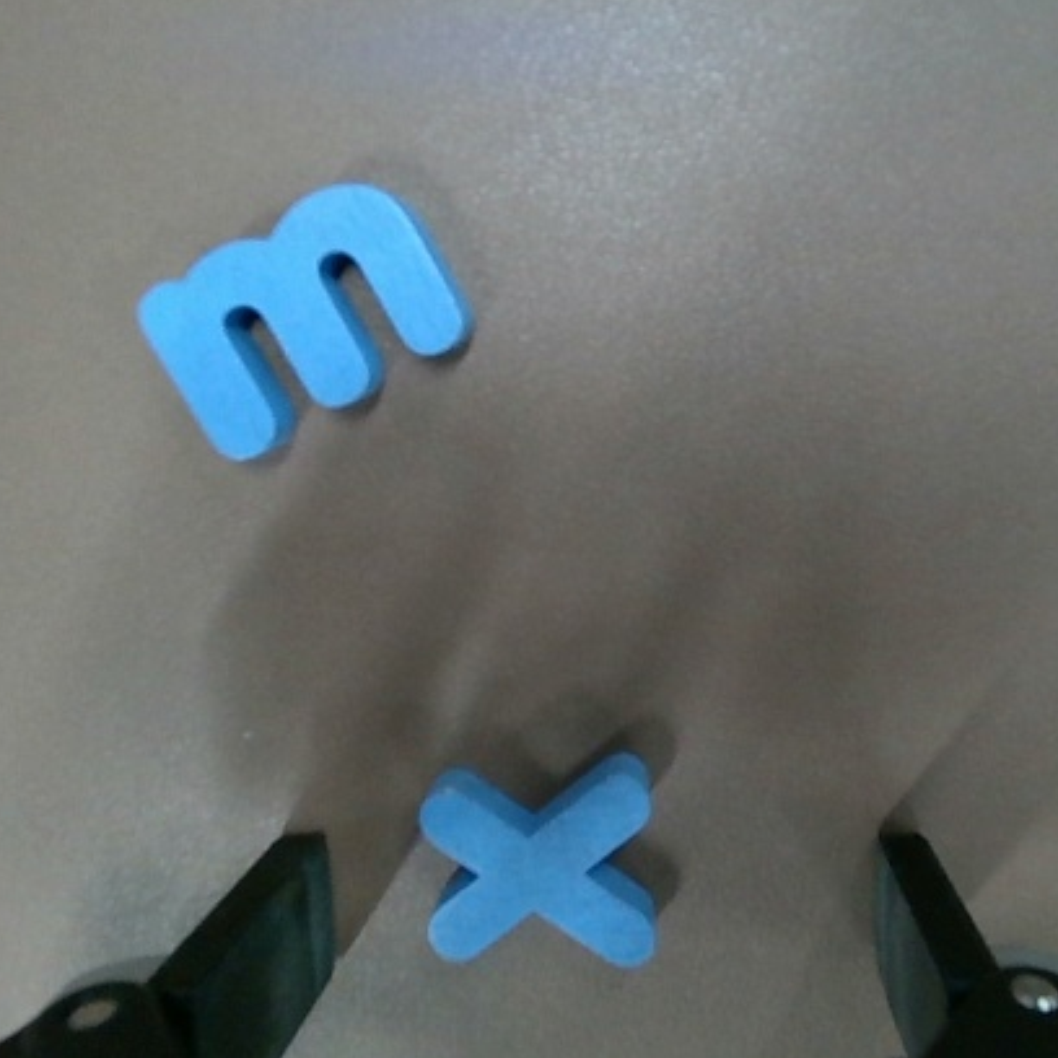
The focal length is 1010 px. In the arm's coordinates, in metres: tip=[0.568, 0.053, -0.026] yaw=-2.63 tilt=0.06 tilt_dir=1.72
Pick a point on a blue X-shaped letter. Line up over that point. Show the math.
Blue X-shaped letter: pixel (527, 862)
Where the gripper would land: (603, 854)
Offset right in the picture ≈ -0.008 m
Offset up in the picture ≈ 0.014 m
Picture right, in the arm's axes = (cos(yaw), sin(yaw)) = (cos(-2.63), sin(-2.63)) = (-0.872, -0.490)
Picture up, in the arm's axes = (-sin(yaw), cos(yaw)) = (0.490, -0.872)
Move = offset right × picture right + offset up × picture up = -0.008 × (-0.872, -0.490) + 0.014 × (0.490, -0.872) = (0.014, -0.008) m
Goal = tip + move = (0.568, 0.053) + (0.014, -0.008) = (0.582, 0.045) m
Distance to move = √(0.014² + (-0.008)²) = 0.016 m
Lined up already (within 0.02 m)? 0.016 < 0.02, so yes
